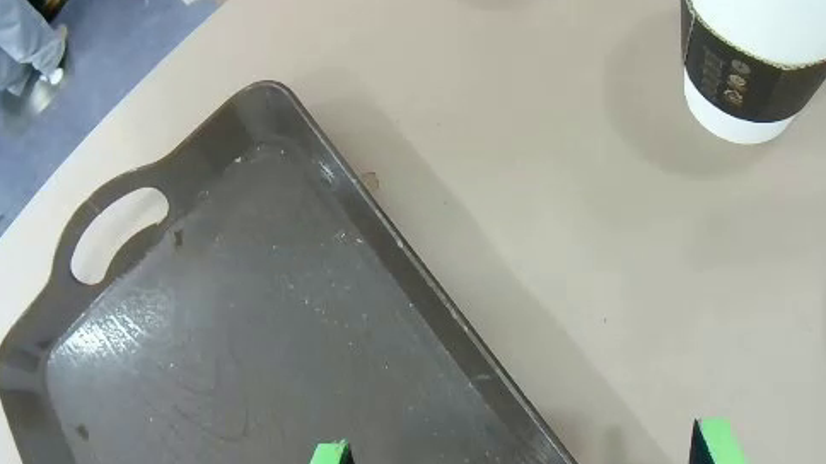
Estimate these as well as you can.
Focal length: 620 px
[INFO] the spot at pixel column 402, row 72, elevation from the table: 0.0 centimeters
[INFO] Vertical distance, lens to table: 28.8 centimeters
